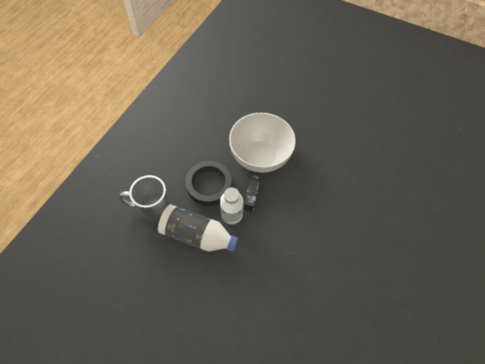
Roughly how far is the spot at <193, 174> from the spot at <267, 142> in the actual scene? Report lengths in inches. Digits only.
8

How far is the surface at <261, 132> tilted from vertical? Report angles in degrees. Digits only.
44

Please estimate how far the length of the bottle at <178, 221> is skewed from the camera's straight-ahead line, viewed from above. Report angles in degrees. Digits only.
71

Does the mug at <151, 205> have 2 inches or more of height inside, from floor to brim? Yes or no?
Yes

